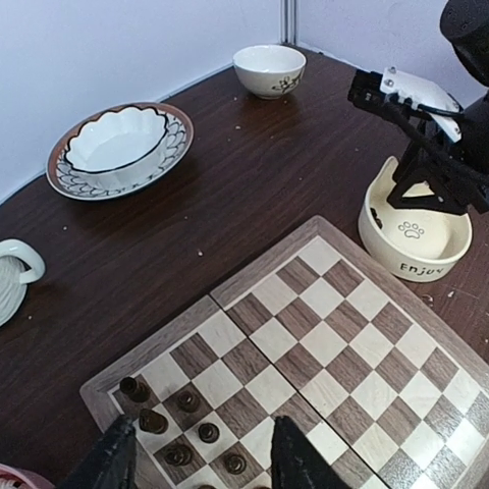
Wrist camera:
**Fingertips to the board at (312, 336), what's the distance in cm? Number only.**
19.8

**The brown-rimmed patterned plate at (70, 182): left or right of the hand?**
left

**How far should the end effector advance along its axis to be level with the brown-rimmed patterned plate at (70, 182) in cm? Number only.**
36.0

